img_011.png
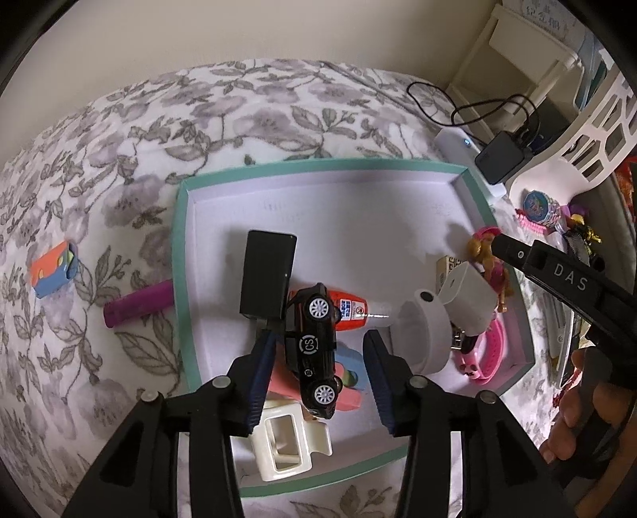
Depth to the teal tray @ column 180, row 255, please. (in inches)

5.8 in

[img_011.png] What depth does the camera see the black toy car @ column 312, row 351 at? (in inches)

4.6 in

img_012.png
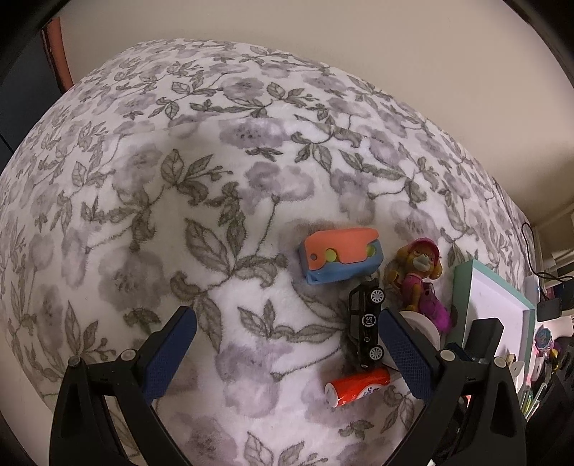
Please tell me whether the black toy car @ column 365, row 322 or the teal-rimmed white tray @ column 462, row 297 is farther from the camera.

The teal-rimmed white tray

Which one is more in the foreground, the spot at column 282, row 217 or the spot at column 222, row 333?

The spot at column 222, row 333

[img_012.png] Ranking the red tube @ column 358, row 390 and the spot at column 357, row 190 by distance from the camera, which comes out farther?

The spot at column 357, row 190

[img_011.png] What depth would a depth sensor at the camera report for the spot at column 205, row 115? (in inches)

8.7 in

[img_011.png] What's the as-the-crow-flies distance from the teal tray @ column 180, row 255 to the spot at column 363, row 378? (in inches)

5.8 in

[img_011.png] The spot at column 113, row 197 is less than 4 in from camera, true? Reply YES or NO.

NO

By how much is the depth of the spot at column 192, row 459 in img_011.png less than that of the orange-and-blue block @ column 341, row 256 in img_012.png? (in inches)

4.9 in

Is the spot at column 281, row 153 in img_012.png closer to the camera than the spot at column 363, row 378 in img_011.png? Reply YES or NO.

NO

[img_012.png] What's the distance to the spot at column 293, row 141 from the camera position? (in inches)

8.8 in

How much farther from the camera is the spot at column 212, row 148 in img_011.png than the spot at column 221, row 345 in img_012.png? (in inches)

2.1 in

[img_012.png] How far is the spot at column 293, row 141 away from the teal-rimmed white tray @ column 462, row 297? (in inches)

10.0 in

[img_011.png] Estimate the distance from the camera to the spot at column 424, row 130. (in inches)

10.7 in

